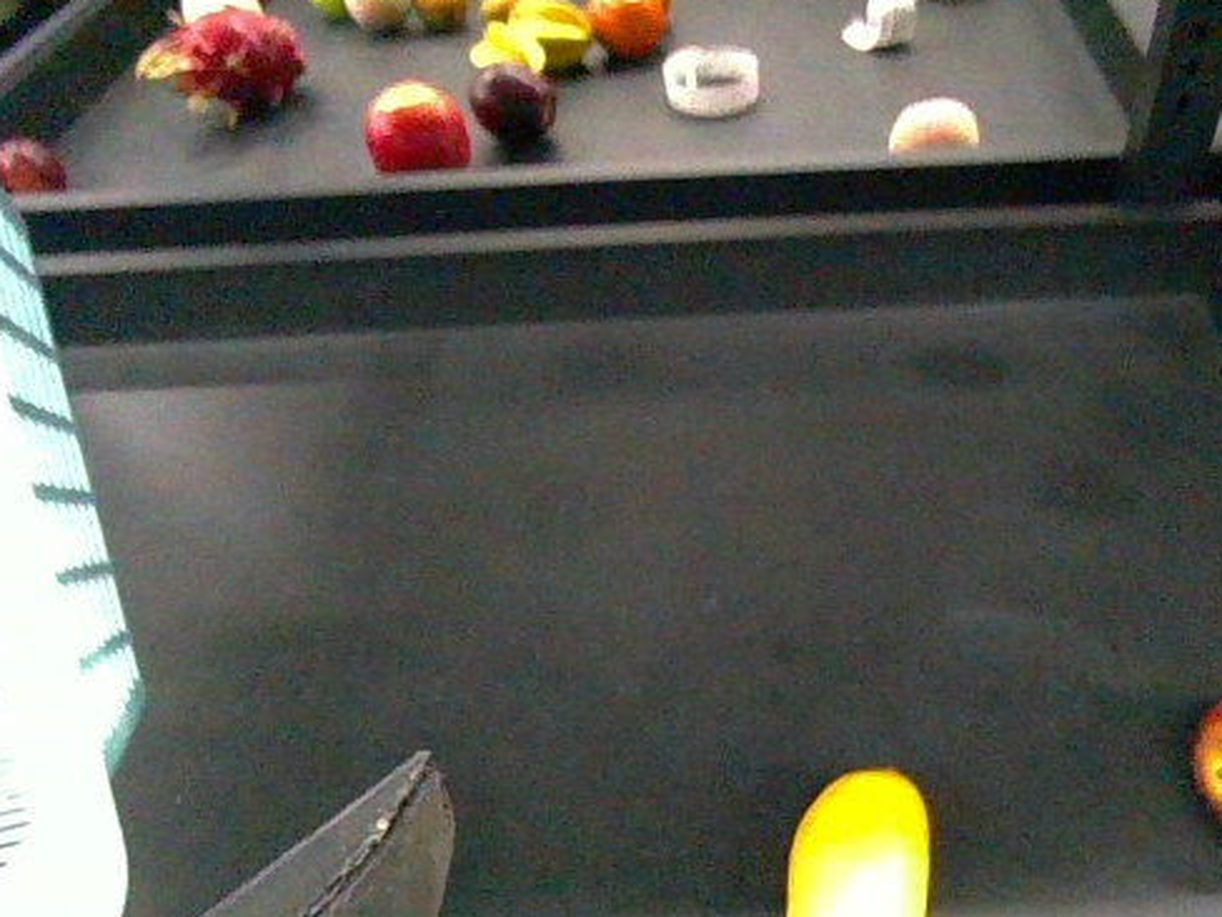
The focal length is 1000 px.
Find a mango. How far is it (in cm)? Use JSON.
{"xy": [860, 900], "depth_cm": 42.6}
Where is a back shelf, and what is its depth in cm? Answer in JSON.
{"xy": [782, 131], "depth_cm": 95.7}
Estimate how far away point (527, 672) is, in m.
0.56
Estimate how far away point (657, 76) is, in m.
1.05
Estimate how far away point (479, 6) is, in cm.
119.2
